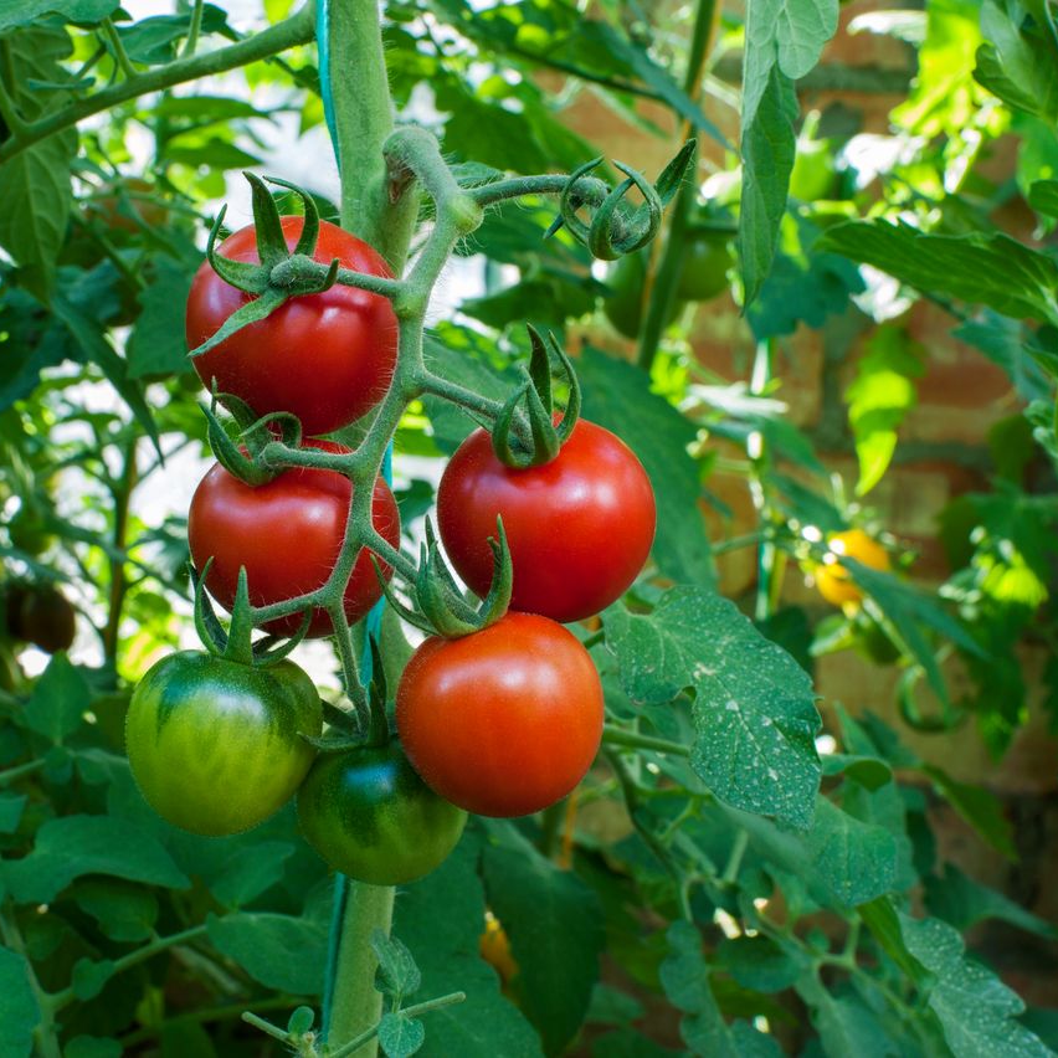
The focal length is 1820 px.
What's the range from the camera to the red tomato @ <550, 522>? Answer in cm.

Close to 47.5 centimeters.

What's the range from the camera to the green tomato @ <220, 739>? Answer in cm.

Close to 47.2 centimeters.

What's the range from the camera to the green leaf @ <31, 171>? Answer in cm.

Close to 75.9 centimeters.

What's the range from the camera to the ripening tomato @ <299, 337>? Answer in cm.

Close to 47.6 centimeters.

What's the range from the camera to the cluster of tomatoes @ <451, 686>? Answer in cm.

Close to 46.2 centimeters.

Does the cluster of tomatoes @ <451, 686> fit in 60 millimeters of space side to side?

No.

